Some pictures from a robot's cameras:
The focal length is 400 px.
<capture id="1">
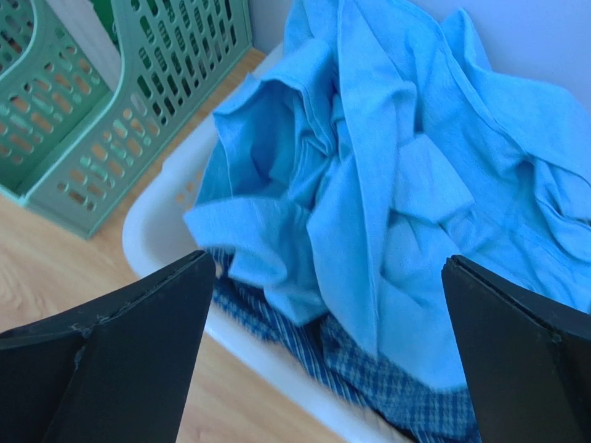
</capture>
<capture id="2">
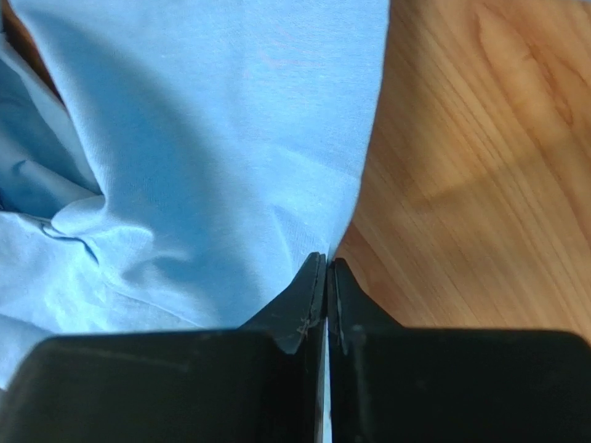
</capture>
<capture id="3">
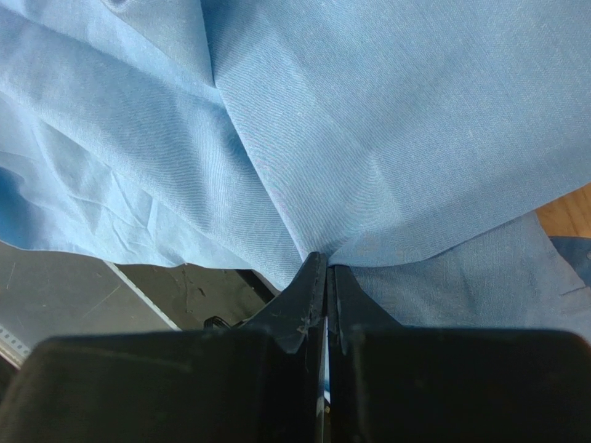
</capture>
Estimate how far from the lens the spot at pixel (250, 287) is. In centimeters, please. 30.9
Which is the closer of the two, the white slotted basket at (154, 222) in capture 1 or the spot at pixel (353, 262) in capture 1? spot at pixel (353, 262) in capture 1
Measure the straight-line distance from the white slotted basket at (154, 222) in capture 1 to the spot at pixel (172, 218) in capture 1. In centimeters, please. 1.5
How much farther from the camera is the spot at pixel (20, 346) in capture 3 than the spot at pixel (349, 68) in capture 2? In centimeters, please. 46.1
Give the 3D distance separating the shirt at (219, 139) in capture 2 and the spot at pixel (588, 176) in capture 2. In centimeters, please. 14.3
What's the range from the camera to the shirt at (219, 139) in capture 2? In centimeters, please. 17.7
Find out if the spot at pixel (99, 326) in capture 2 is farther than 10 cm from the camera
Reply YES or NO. YES
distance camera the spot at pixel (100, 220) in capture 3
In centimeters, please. 32.7
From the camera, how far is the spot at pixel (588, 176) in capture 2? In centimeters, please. 12.3
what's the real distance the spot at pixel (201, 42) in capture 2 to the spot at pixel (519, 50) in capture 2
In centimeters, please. 11.4
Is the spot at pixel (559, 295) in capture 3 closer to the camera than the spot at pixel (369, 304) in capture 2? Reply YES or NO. NO
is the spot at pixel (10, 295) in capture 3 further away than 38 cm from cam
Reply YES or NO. YES
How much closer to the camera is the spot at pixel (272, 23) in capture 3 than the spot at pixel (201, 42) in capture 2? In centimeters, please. 3.4
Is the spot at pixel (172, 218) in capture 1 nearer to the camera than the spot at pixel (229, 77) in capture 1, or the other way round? spot at pixel (172, 218) in capture 1
